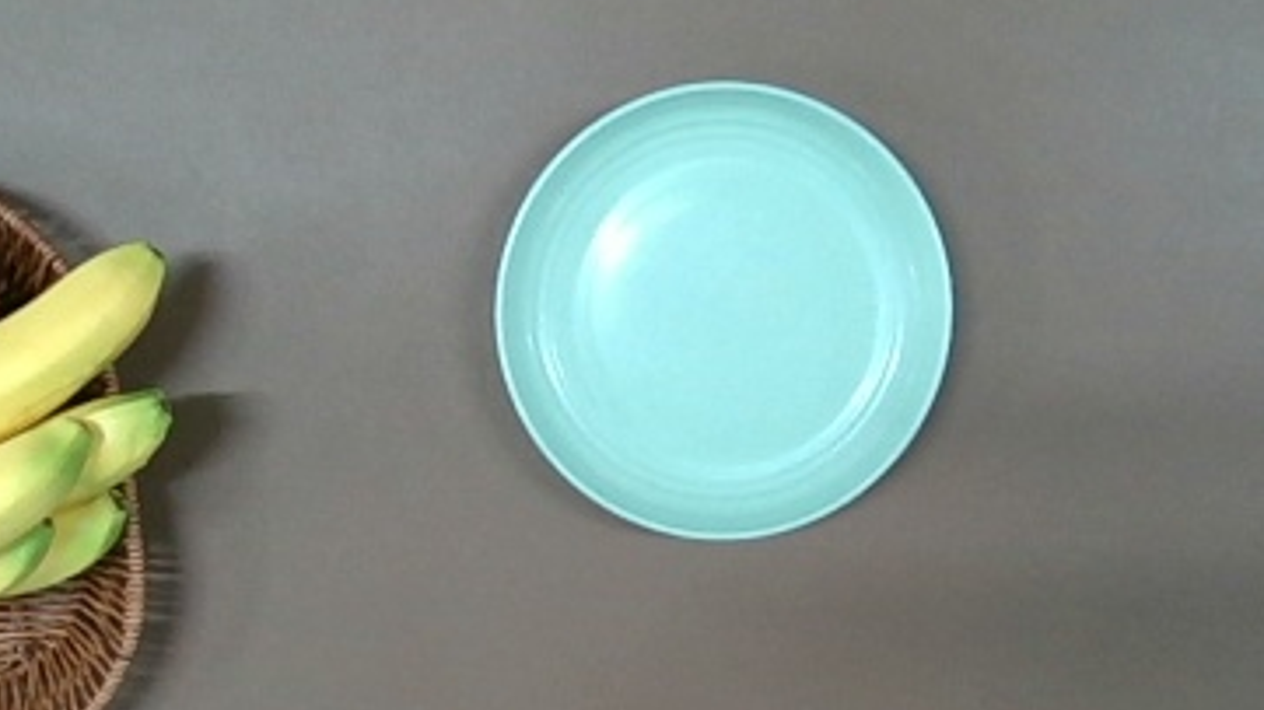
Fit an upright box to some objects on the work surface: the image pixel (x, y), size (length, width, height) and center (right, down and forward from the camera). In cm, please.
light blue plate: [726, 309], [19.5, 19.4, 2.0], [4.1, -1.8, 61.2] cm

